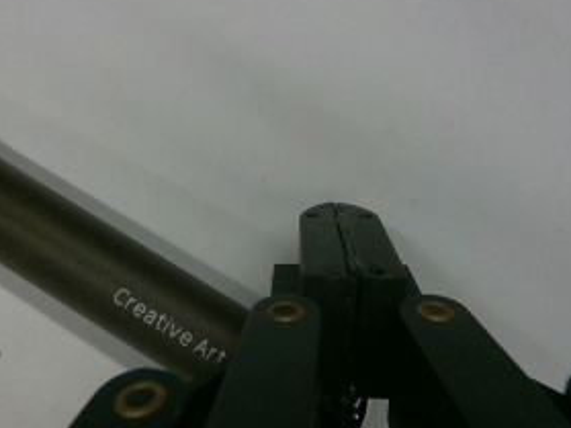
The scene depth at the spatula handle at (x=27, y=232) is 10.0 cm.
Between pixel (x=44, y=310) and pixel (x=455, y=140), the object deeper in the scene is pixel (x=455, y=140).
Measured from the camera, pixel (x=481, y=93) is 13.5 cm away.
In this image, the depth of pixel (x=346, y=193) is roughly 12.0 cm.
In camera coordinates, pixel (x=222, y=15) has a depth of 13.1 cm.
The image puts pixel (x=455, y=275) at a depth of 11.7 cm.
